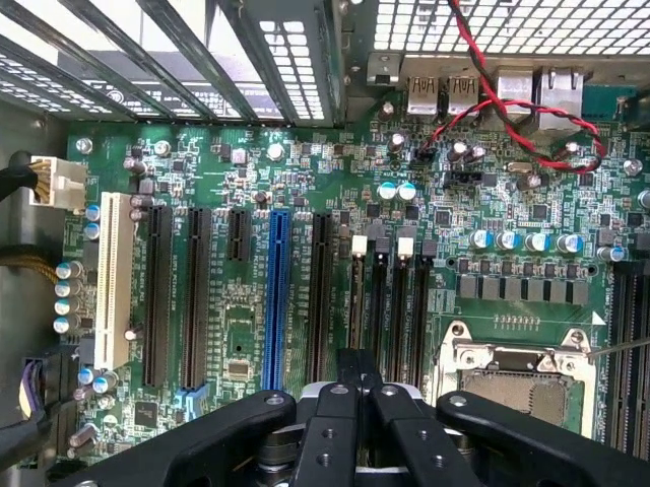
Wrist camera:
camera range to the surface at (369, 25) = 0.141 m
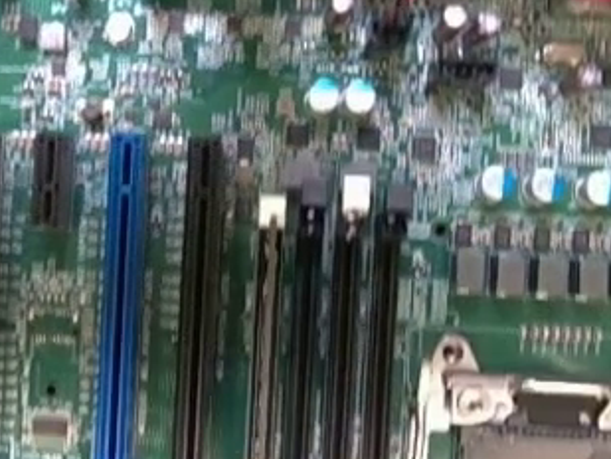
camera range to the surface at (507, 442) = 0.210 m
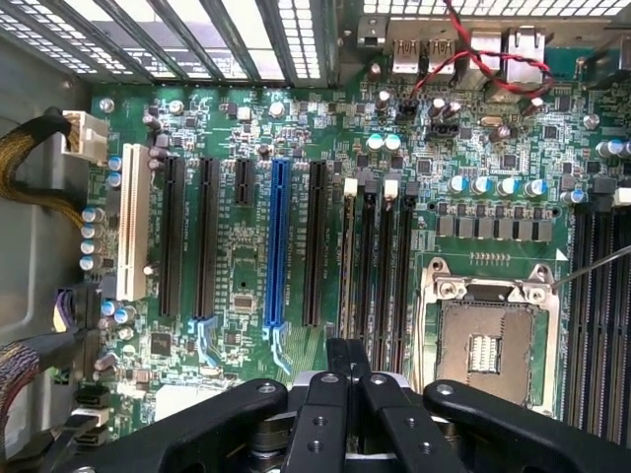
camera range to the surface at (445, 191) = 0.213 m
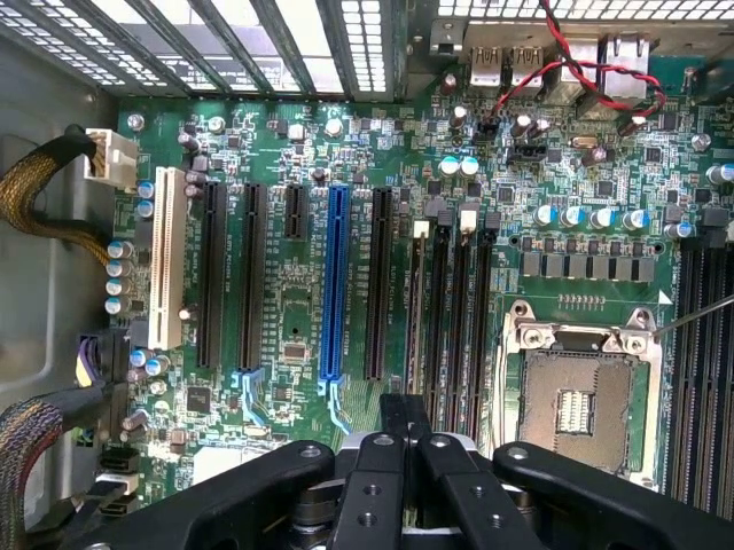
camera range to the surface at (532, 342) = 0.209 m
